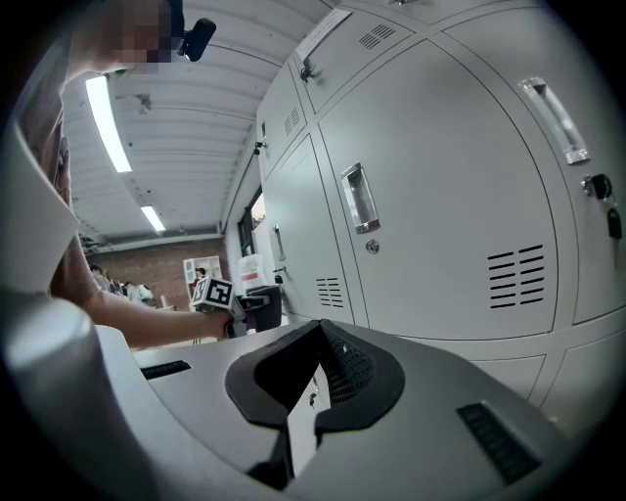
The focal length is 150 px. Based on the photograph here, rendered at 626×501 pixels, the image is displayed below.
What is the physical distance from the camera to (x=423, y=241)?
15.7 centimetres

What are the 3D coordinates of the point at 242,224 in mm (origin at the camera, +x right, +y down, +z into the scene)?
(-2054, -663, 3692)

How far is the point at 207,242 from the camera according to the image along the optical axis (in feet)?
11.79

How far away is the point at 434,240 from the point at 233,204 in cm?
355.7

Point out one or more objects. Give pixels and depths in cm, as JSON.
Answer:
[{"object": "doors", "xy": [440, 195], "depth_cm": 13.4}]

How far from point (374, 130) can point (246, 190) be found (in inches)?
114.31

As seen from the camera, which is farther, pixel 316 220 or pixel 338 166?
pixel 316 220

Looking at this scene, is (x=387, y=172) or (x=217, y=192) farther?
(x=217, y=192)

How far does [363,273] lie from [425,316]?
0.11 meters

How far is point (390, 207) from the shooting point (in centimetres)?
18.3

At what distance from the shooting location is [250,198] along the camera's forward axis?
280.0cm

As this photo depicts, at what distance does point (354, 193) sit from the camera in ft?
0.73

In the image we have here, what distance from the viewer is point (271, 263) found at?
97.14 inches

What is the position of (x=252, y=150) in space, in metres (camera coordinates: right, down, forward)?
(-0.889, -1.346, 1.691)

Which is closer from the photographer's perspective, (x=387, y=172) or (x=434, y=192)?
(x=434, y=192)

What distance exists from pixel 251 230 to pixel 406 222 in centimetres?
333.3

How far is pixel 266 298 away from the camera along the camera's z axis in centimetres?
40.1

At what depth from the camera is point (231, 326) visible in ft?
0.95
